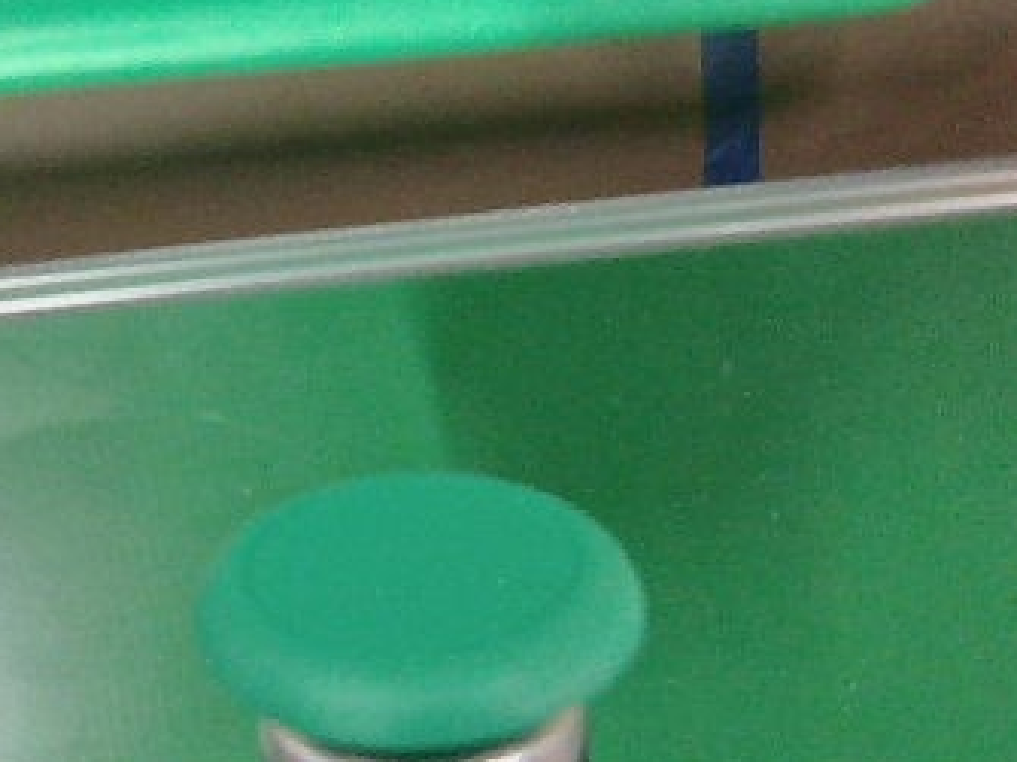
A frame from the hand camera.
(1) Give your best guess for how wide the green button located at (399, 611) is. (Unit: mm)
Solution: I'd say 41 mm.
